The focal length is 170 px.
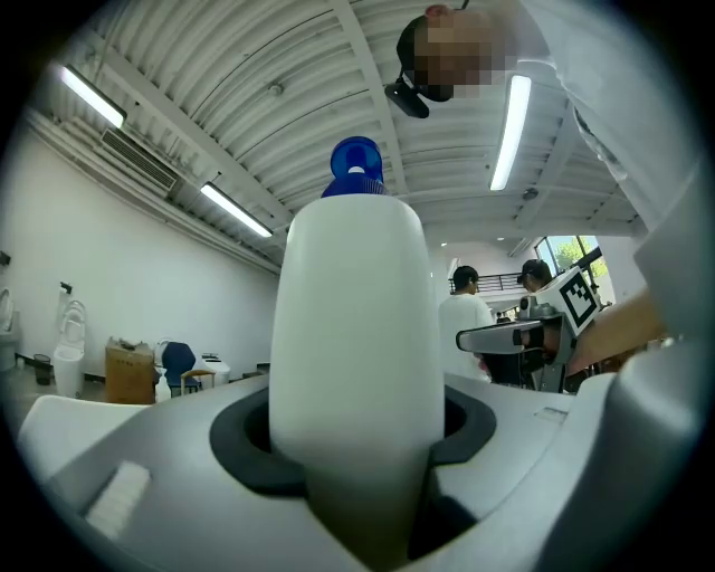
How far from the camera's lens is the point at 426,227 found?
100.61 inches

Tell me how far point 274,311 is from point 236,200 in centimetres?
271.0

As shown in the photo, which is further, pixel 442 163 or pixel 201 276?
pixel 201 276

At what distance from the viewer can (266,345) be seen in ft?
11.682

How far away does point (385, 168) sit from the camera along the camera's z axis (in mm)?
1659

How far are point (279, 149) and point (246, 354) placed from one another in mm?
3636

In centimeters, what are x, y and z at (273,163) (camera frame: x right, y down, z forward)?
(-93.3, -137.4, 155.5)

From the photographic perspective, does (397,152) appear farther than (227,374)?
No

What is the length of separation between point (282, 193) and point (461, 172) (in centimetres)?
227.6

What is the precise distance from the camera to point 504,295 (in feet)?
18.644

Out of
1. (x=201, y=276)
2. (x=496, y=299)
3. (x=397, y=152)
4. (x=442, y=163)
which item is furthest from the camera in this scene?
(x=496, y=299)

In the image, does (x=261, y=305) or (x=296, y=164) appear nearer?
(x=296, y=164)

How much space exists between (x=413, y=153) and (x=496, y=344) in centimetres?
198.0

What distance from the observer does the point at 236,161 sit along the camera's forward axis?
142.6 cm

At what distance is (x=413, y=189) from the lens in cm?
190.8

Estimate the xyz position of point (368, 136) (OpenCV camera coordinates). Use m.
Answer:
(0.121, -1.429, 1.314)

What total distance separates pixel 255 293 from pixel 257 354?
1380 mm

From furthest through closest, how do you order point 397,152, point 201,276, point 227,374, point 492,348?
point 201,276
point 227,374
point 397,152
point 492,348

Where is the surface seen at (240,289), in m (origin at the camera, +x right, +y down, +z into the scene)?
(-2.378, 0.107, 3.101)

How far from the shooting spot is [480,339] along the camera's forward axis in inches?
7.24

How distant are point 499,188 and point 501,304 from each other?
7006mm

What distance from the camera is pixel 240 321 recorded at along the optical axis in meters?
3.024

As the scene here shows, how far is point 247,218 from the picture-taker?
1.922m
